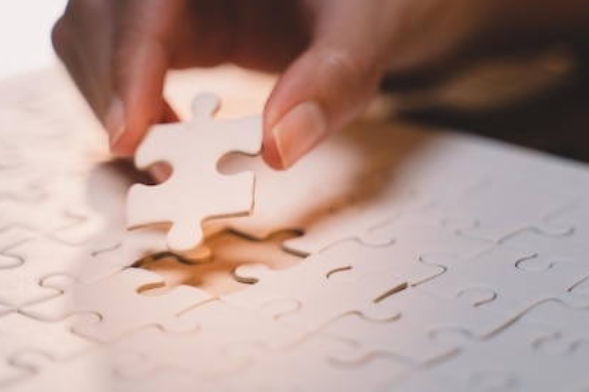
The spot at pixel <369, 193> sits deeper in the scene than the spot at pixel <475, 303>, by 2.3 inches.
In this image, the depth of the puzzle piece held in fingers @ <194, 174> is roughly 15.1 inches.
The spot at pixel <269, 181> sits 16.3 inches from the camera.
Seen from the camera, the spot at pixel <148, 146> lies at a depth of 15.4 inches.
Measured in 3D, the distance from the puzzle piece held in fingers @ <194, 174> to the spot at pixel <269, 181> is 1.3 inches.
